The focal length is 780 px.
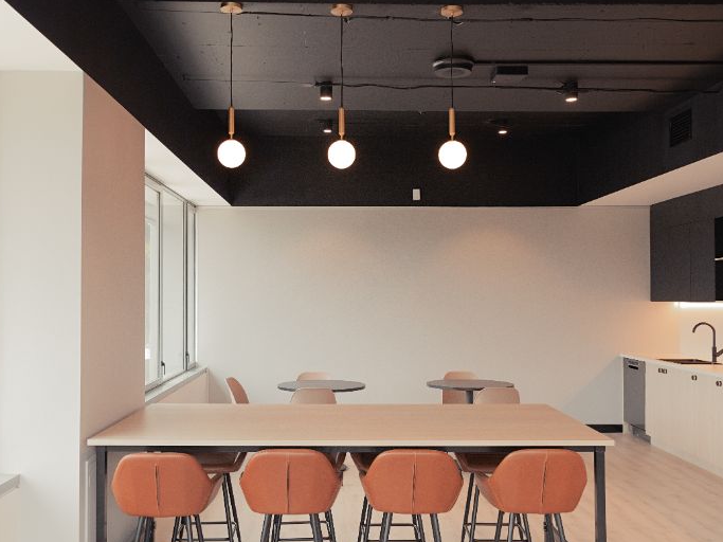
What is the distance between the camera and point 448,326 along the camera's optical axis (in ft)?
28.4

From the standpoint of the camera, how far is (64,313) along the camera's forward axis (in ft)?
11.7

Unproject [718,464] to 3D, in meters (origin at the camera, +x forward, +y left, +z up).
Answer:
(6.64, -3.01, -1.63)

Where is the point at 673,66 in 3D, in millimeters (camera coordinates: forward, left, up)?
(5087, -2009, 1319)

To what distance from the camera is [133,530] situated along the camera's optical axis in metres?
4.39

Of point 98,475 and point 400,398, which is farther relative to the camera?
point 400,398

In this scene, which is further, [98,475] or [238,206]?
[238,206]

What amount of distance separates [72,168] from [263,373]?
5262mm

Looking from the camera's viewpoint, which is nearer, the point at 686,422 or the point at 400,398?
the point at 686,422

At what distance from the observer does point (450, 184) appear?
28.2 feet

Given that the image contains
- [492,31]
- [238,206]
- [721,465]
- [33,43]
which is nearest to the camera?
[33,43]

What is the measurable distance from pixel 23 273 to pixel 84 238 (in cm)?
31

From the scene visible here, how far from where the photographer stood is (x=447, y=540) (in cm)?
502

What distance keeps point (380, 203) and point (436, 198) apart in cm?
62

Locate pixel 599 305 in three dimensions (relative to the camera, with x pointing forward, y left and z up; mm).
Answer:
(8731, -2643, -383)

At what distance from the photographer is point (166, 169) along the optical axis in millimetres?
6223

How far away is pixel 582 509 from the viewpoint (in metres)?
5.73

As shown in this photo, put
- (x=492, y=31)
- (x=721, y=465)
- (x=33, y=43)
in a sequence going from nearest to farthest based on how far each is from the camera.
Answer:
(x=33, y=43) → (x=492, y=31) → (x=721, y=465)

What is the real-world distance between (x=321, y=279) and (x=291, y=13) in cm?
479

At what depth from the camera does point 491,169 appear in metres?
8.60

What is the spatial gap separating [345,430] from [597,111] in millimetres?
3963

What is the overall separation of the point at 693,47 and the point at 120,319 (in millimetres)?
3701

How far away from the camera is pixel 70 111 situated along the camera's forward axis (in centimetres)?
360
